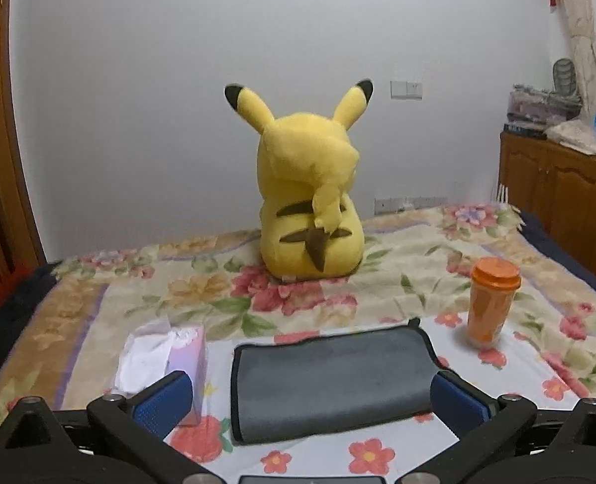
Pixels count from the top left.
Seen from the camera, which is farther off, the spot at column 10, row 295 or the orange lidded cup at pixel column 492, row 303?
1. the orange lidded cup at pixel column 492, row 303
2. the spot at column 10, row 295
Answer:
2. the spot at column 10, row 295
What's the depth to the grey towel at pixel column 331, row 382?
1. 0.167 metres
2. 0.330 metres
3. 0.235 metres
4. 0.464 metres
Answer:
4. 0.464 metres
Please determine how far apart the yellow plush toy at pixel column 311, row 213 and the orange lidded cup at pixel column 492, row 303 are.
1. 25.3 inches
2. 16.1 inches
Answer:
2. 16.1 inches
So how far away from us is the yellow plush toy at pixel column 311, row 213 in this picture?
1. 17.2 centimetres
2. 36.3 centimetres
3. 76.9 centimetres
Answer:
3. 76.9 centimetres
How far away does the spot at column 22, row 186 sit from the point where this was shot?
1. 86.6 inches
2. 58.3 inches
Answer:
2. 58.3 inches
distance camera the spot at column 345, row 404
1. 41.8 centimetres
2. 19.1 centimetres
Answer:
1. 41.8 centimetres
